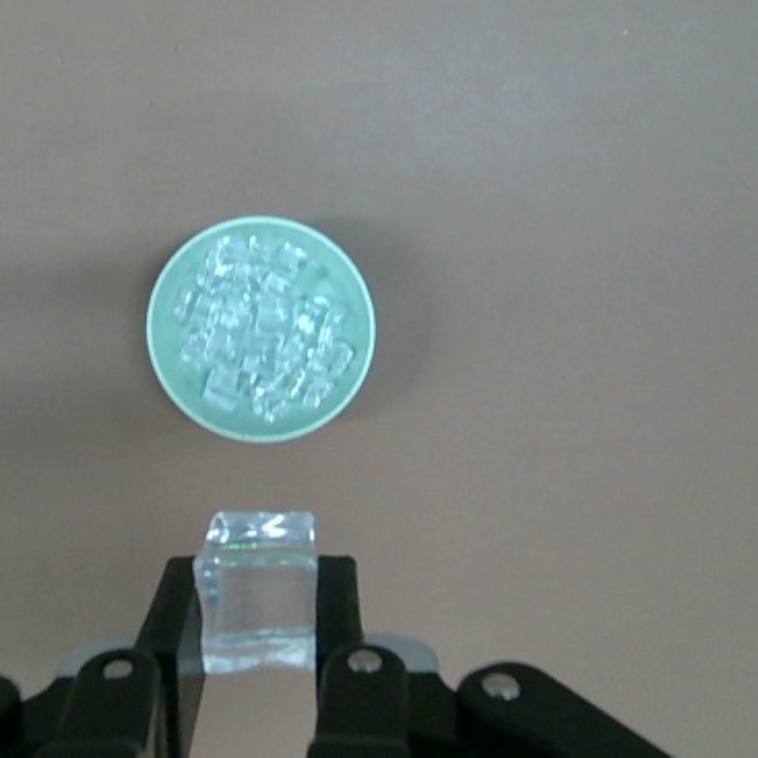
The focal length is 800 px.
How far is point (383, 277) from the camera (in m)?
0.516
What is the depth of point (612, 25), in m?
0.487
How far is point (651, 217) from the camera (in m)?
0.507
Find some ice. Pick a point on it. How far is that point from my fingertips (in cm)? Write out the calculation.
Where the fingertips would meet: pixel (259, 600), depth ≈ 16.4 cm
Ice: pixel (255, 569), depth ≈ 14.2 cm
Forward = object depth - fingertip depth = 14.2 - 16.4 = -2.2 cm
Right of the fingertips ≈ 0.1 cm
Down from the fingertips ≈ -1.4 cm
Total distance = √(forward² + right² + down²) = √((-2.2)² + 0.1² + (-1.4)²) = 2.6 cm
